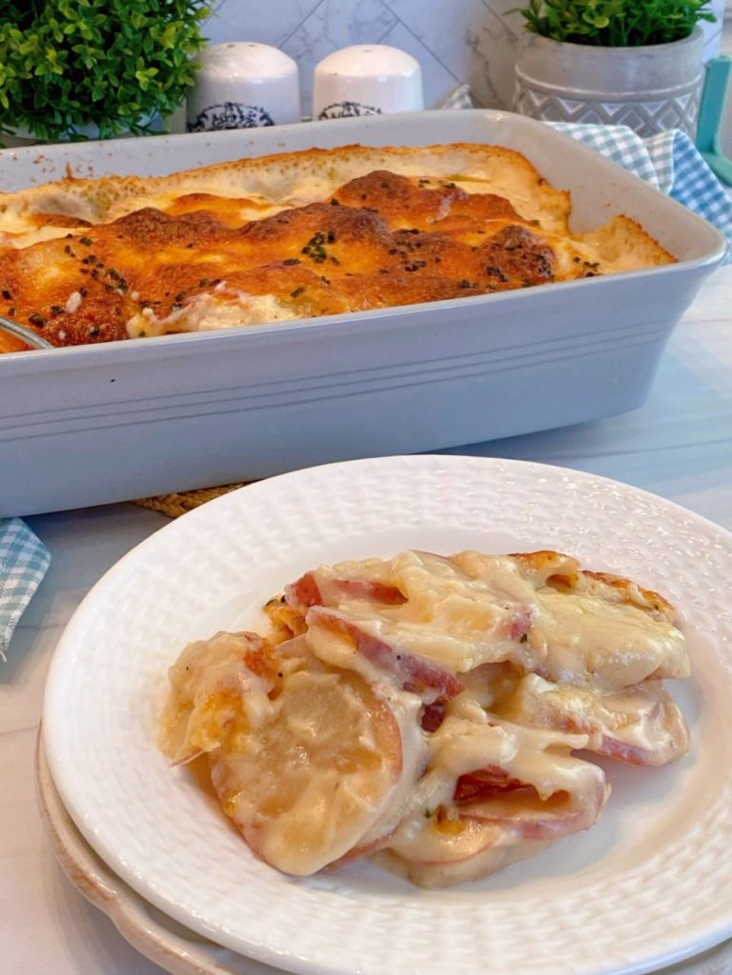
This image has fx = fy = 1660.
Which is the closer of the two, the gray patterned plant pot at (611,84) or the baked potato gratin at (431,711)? The baked potato gratin.
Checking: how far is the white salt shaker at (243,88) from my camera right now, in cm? The depth is 82.4cm.
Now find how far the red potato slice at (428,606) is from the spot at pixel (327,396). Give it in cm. My estimate is 14.1cm.
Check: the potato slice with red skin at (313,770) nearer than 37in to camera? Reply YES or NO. YES
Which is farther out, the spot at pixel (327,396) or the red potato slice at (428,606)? The spot at pixel (327,396) is further.
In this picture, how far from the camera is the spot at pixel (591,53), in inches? It's 33.7in away.
